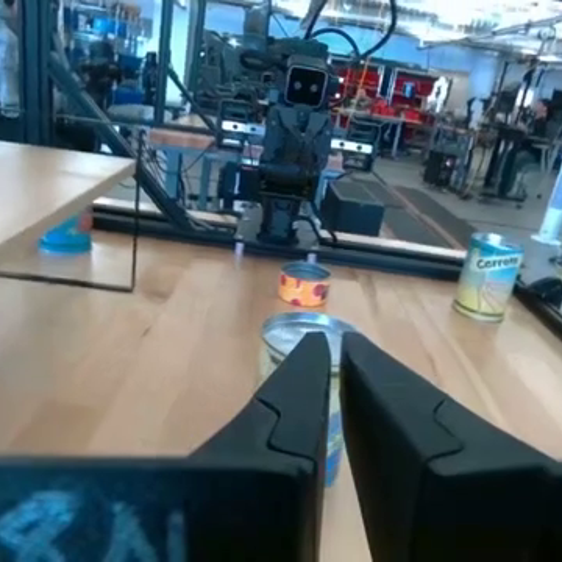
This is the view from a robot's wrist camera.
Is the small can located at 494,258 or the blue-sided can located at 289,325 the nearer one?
blue-sided can
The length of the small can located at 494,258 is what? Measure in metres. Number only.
0.110
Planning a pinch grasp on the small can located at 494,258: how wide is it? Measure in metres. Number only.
0.066
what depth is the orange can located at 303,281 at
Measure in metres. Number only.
0.596
